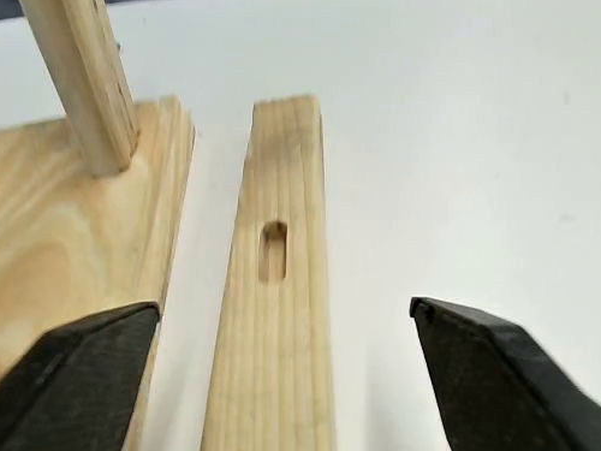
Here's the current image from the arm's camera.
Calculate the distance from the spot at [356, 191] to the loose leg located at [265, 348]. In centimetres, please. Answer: 9.6 centimeters
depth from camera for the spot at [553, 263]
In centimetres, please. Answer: 14.2 centimeters
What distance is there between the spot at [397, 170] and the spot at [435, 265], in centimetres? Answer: 6.0 centimeters
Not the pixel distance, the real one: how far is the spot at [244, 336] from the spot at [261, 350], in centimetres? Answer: 0.8 centimeters
